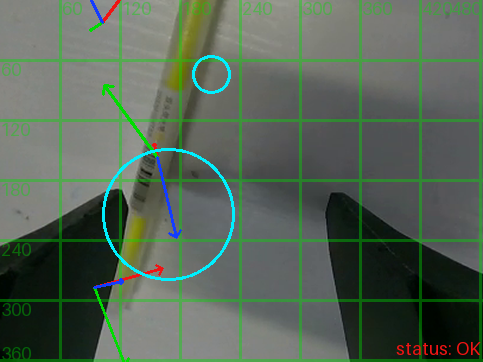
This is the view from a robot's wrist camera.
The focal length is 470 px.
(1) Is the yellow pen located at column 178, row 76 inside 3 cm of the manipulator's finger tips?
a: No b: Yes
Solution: a
